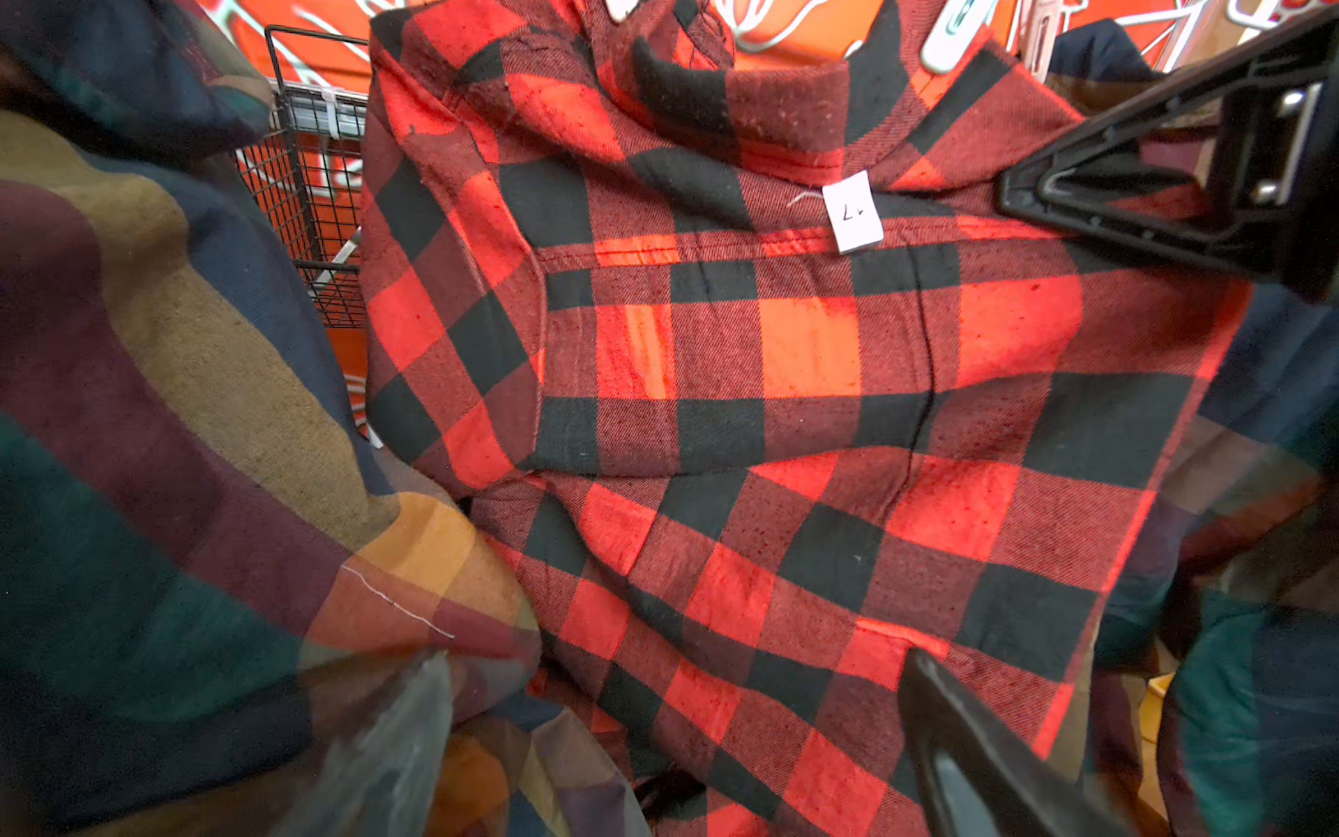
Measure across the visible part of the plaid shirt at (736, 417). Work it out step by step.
True span ≈ 36.7 cm
Edge pixels: (370, 417), (1188, 417)
Span in pixels = 1188 − 370 = 818 px
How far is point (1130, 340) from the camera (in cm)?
17.3
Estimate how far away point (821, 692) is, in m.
0.236
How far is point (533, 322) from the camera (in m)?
0.231
